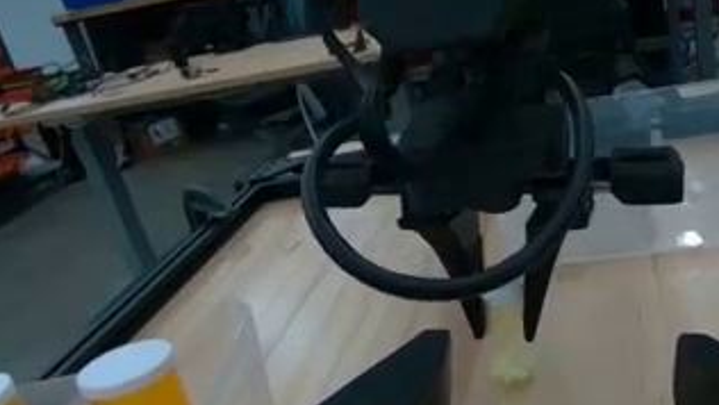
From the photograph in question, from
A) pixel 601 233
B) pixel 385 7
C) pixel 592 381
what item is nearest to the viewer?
pixel 385 7

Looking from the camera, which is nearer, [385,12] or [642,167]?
[385,12]

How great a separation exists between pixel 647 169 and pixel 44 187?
512.7 cm

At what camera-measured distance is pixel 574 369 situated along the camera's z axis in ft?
1.283

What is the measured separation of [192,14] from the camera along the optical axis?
11.254ft

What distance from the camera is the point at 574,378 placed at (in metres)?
0.382

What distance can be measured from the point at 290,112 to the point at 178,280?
3323 mm

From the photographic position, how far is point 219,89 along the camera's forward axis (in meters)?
2.463

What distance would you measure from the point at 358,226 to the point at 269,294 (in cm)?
12.4

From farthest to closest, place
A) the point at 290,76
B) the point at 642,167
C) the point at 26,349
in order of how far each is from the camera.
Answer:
the point at 26,349 > the point at 290,76 > the point at 642,167

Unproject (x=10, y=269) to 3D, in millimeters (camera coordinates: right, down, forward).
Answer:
(-1572, 320, 3761)

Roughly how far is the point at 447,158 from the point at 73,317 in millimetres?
2948

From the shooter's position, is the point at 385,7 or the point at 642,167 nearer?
the point at 385,7

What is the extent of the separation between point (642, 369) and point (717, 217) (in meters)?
0.153

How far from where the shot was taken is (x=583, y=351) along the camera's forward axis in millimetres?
404

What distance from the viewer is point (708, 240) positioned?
0.472 meters

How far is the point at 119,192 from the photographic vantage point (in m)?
3.161

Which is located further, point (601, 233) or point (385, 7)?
point (601, 233)

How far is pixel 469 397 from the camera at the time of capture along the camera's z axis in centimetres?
39.6

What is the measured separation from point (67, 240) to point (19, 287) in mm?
555

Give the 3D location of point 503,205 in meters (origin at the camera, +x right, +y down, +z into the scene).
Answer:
(0.060, 0.001, 0.298)

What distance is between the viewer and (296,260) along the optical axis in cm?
64.9

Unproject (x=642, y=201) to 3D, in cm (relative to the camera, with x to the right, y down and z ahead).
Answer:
(12.9, -0.1, 32.1)
